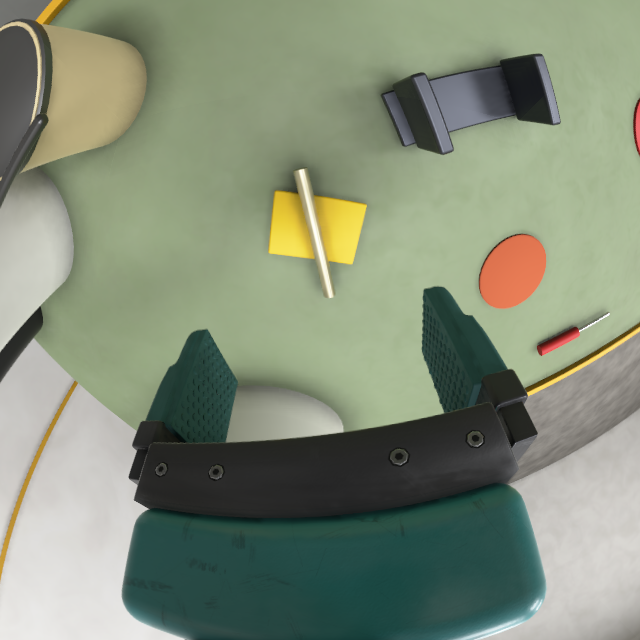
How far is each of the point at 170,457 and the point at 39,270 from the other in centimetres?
29.1

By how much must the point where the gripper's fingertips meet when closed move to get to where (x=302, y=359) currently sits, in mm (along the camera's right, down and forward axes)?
(-21, 39, 228)

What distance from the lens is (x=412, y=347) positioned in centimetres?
35.2

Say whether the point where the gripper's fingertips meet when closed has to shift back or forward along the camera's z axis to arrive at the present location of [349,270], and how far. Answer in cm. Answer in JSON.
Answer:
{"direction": "forward", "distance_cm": 15.4}

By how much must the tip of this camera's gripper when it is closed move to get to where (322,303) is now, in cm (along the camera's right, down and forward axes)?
(0.3, -2.7, 17.7)

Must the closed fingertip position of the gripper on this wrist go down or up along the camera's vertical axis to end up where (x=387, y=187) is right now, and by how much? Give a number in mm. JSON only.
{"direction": "up", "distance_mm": 126}

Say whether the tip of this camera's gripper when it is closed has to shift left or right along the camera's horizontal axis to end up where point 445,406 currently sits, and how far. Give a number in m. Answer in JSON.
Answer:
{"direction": "right", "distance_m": 0.050}

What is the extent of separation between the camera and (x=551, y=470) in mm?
3360

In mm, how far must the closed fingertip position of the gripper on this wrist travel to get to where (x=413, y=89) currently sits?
170

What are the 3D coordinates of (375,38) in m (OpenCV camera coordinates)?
(0.044, -0.223, 0.150)

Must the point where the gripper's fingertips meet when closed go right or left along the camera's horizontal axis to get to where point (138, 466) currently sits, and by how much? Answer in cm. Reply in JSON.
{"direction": "left", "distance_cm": 5.8}

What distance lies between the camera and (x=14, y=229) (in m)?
0.151

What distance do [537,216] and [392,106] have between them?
0.197m

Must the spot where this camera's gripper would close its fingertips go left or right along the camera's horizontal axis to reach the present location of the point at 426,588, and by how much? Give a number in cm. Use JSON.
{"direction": "right", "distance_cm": 1.9}

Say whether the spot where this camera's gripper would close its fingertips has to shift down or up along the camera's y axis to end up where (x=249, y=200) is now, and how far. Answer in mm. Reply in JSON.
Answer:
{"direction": "up", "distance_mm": 116}

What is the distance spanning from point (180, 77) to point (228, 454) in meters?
0.271

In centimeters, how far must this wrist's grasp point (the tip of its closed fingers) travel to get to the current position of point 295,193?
15.7

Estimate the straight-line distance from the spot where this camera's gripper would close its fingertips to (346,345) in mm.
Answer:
219

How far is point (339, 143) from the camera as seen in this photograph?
209 millimetres

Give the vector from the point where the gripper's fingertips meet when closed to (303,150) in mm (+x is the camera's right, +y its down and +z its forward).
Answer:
(-13, -150, 82)
